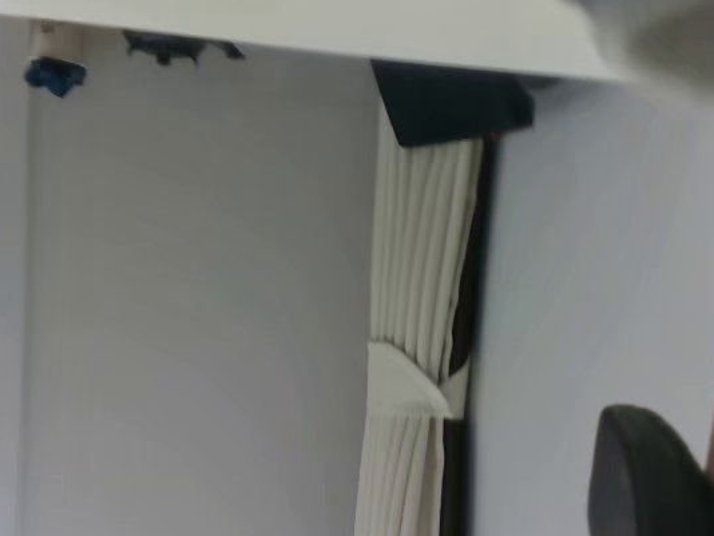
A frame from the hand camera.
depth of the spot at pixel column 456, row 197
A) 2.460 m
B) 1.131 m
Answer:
B
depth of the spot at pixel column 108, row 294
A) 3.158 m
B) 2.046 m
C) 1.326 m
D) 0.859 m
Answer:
C
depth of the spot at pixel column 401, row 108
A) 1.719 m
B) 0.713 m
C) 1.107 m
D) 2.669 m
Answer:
C
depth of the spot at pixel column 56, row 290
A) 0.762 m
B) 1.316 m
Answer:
B
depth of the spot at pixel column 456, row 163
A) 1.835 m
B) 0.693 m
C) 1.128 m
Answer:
C
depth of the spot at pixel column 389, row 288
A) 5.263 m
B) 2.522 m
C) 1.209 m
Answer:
C
